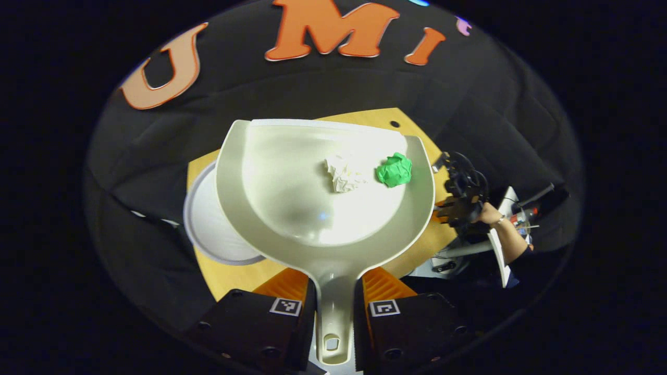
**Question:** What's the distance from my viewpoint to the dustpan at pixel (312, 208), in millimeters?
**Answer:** 156 millimeters.

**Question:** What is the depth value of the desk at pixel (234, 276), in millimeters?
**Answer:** 360 millimeters.

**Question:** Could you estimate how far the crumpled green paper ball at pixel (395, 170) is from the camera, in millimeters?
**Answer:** 159 millimeters.

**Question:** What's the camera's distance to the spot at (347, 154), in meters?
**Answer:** 0.168 meters.

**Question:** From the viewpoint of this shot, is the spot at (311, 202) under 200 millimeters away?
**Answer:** Yes.

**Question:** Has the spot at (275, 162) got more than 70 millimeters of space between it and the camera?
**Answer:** Yes.

